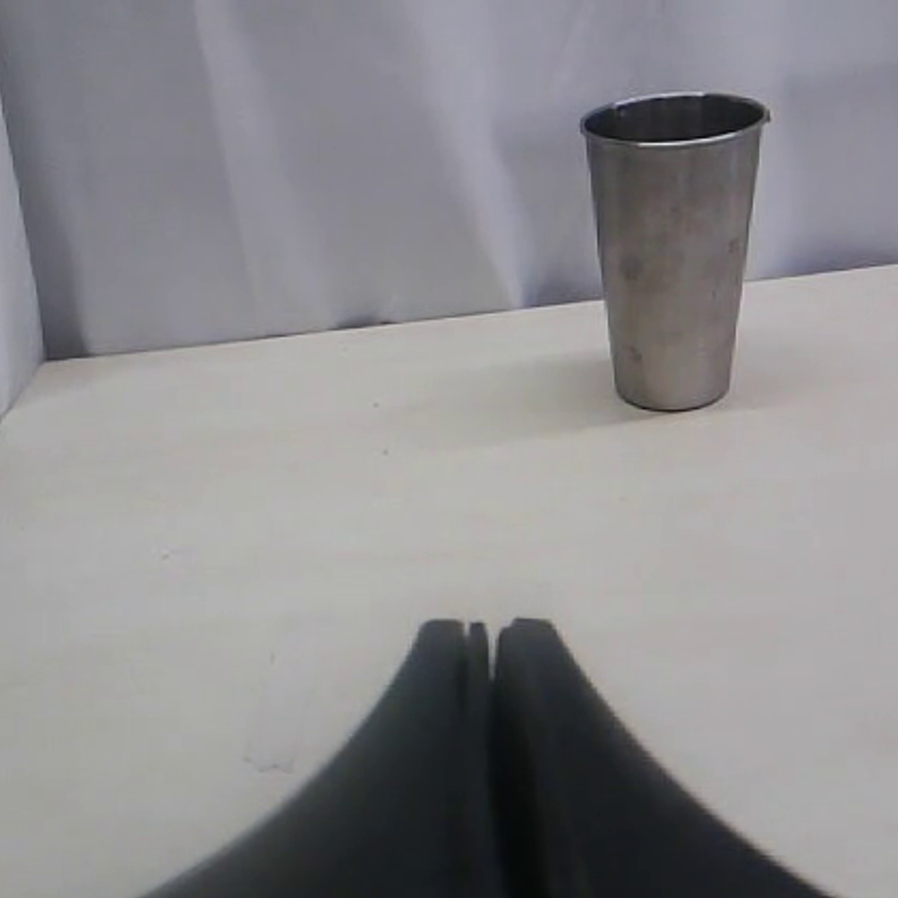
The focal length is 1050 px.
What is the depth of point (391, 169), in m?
0.64
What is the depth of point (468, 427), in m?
0.56
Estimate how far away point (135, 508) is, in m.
0.52
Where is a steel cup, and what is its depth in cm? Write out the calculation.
Location: (672, 248)
Opposite edges: (676, 94), (676, 410)
Size in pixels = 410 - 94 = 316 px
True size ≈ 15.9 cm
Depth = focal length · true size / size in pixels = 1050 · 15.9 / 316 = 52.8 cm
